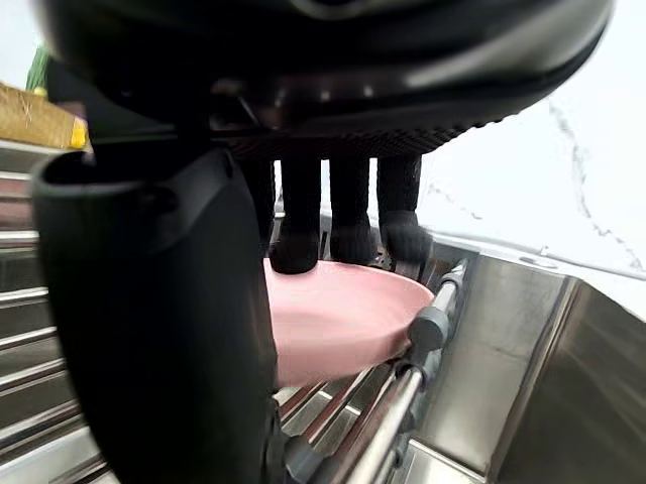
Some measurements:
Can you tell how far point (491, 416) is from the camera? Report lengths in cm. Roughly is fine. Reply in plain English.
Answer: From the lens, point (491, 416) is about 25cm away.
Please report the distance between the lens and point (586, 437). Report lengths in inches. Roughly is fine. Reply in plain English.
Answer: Looking through the camera, point (586, 437) is about 6in away.
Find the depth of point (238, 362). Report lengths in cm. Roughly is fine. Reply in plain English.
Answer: Along the camera's viewing axis, point (238, 362) is 6cm out.
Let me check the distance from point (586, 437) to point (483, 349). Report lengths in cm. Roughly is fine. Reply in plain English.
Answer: The 3D distance between point (586, 437) and point (483, 349) comes to 9cm.
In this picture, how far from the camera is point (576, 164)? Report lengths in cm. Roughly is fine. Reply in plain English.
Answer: In camera coordinates, point (576, 164) has a depth of 35cm.
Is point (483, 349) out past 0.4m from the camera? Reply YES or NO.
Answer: NO
